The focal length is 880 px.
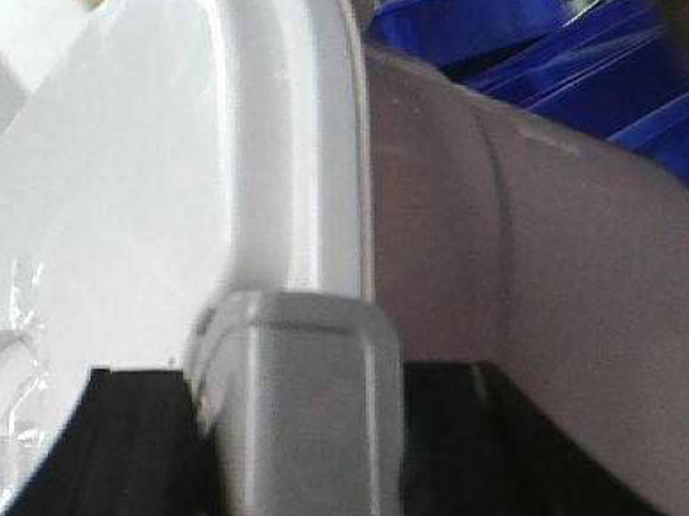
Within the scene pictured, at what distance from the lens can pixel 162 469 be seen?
9.0cm

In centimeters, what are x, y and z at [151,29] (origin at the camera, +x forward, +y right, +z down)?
(16.4, -3.7, -4.4)

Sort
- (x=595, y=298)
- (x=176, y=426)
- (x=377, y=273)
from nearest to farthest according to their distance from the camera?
(x=176, y=426)
(x=377, y=273)
(x=595, y=298)

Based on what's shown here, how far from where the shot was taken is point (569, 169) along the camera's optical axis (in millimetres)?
197

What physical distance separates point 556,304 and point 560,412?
21 mm

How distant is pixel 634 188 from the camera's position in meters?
0.210

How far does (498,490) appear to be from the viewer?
90 mm

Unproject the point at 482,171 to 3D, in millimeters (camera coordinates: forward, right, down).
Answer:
(176, 27, -17)

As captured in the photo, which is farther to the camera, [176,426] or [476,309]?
[476,309]

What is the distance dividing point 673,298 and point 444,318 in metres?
0.068

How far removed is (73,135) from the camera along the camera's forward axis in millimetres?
199

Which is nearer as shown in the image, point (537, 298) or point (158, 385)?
point (158, 385)

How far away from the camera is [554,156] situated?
19.7 cm

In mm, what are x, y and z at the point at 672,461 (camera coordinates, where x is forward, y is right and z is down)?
(197, 69, 43)

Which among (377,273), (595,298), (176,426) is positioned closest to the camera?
(176,426)

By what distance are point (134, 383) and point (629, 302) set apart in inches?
5.02

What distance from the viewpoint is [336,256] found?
12.0 cm

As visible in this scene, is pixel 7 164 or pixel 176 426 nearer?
pixel 176 426

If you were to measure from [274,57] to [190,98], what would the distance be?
0.017 meters

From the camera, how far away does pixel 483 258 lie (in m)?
0.172

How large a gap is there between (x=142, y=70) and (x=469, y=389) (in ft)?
0.317

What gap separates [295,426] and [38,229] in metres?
0.126

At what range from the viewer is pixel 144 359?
0.147 meters
